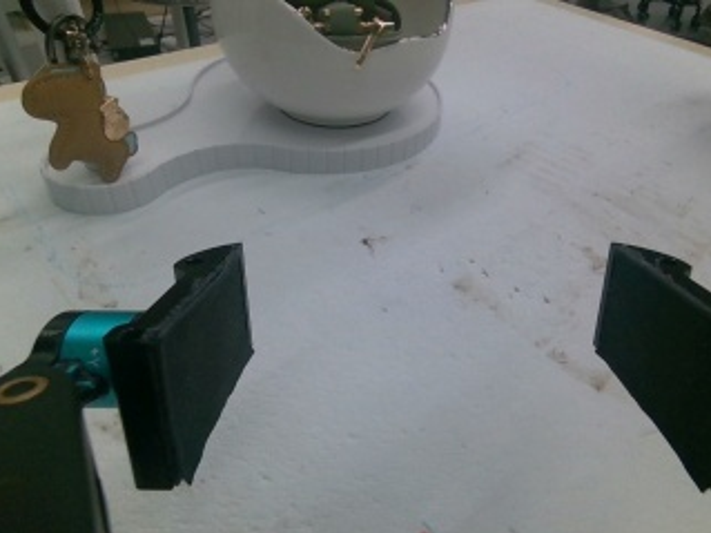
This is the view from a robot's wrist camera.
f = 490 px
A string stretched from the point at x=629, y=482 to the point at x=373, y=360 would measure 10 centimeters.
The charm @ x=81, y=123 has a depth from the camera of 22 centimeters.
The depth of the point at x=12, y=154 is 28 centimeters.
